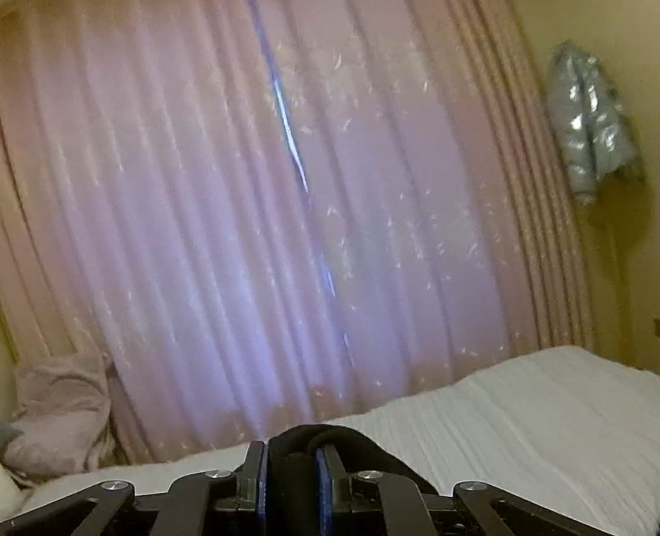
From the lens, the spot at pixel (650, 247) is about 1.70 m away.
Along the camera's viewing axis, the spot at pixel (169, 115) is 1.64 m out.
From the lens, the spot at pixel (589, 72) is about 1.62 m away.
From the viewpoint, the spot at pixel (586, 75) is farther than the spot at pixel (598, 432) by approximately 0.81 m.
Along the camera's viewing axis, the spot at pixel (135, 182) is 1.65 m out.
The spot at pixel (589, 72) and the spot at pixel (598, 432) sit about 1.50 m from each other.
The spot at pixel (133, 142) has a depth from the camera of 1.63 m.
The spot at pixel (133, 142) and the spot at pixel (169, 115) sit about 0.17 m from each other.
